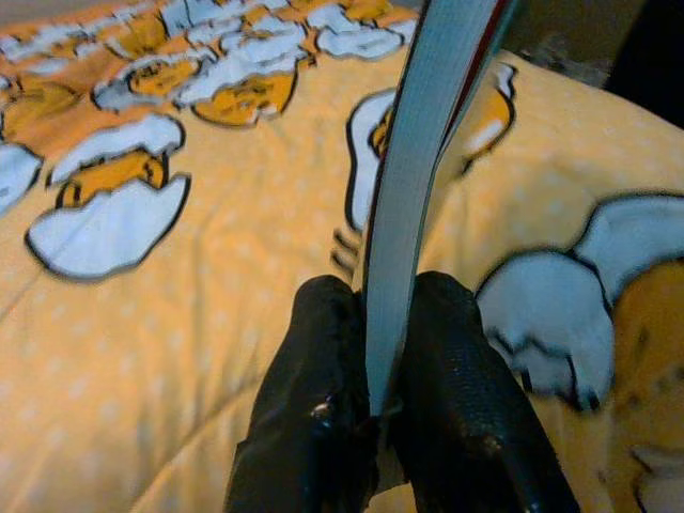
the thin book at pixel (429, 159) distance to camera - 6.6 cm
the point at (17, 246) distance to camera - 34.2 cm
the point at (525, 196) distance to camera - 30.3 cm
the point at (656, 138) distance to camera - 33.4 cm
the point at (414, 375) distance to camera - 6.8 cm
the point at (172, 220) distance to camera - 33.7 cm
